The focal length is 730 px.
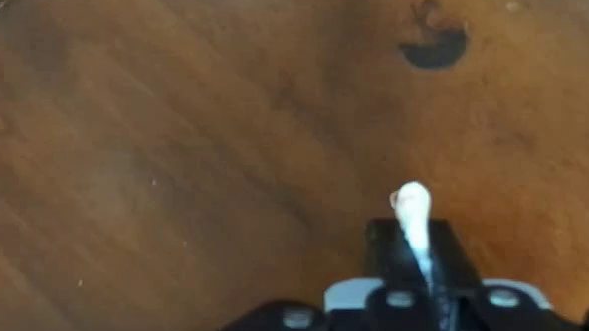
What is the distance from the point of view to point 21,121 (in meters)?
0.233

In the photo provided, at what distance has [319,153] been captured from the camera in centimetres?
22.2

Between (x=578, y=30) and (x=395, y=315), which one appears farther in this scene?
(x=578, y=30)

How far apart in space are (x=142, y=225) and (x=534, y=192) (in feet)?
0.387

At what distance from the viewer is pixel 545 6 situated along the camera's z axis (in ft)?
0.722

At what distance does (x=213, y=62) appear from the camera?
229mm

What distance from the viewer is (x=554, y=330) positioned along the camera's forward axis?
12.0 centimetres

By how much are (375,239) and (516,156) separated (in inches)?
2.93

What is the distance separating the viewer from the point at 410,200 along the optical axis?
183mm

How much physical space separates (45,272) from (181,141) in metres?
0.059

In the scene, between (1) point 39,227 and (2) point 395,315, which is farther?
(1) point 39,227

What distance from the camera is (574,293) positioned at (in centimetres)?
21.0

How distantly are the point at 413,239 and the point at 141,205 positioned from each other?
9.9cm

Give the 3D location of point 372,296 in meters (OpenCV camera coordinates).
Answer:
(0.014, 0.024, 0.130)

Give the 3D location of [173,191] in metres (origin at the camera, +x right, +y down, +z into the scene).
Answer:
(-0.037, 0.008, 0.225)

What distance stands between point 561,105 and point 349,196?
67mm

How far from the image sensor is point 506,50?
220 millimetres

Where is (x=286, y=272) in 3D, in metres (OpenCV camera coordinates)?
(-0.003, 0.032, 0.218)

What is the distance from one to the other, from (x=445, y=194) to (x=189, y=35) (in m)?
0.093

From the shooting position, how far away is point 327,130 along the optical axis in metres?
0.222
